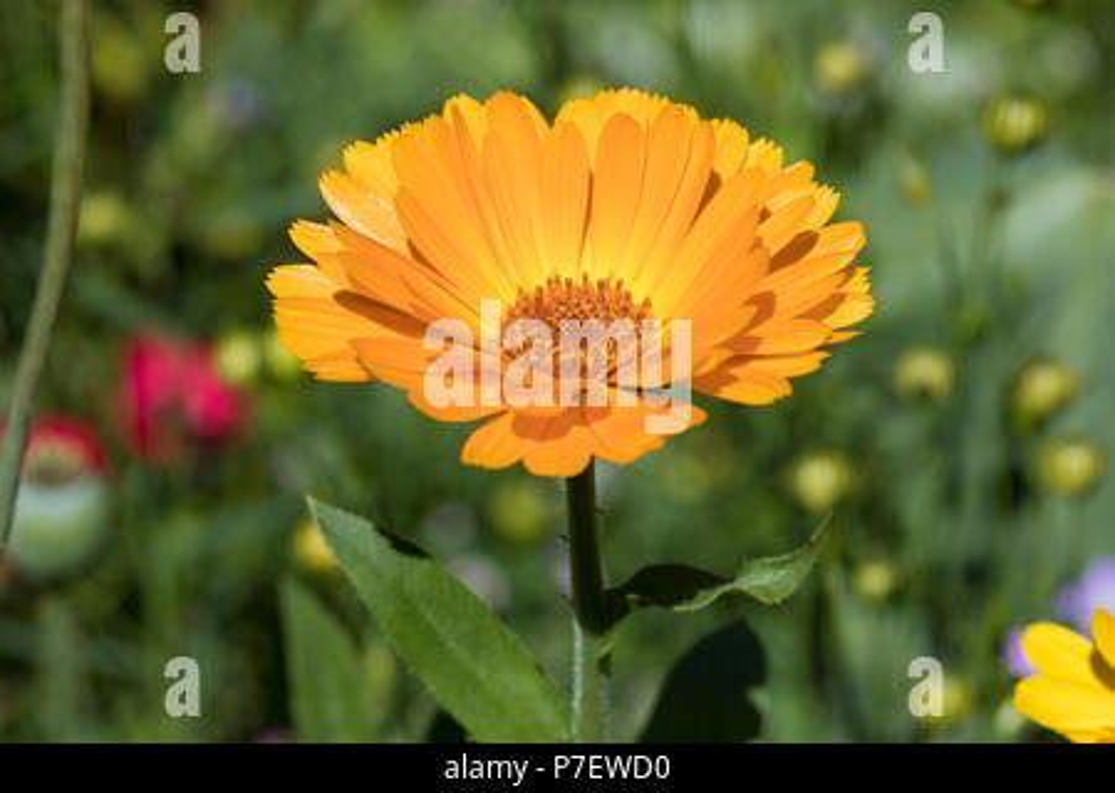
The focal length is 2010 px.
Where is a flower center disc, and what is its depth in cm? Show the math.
Position in the image: (578, 303)
Edge pixels: (514, 306), (650, 306)
Apparent size = 650 - 514 = 136 px
Actual size ≈ 1.5 cm
Depth = focal length * actual size / apparent size = 2010 * 1.5 / 136 = 22.2 cm
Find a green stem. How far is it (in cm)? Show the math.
Position in the image: (588, 613)
Edge pixels: (583, 472), (590, 742)
Apparent size = sqrt((590 - 583)^2 + (742 - 472)^2) = 270 px
Actual size ≈ 2.6 cm
Depth = focal length * actual size / apparent size = 2010 * 2.6 / 270 = 19.4 cm
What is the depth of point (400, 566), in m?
0.201
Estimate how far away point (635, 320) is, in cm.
22.0
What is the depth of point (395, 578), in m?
0.201
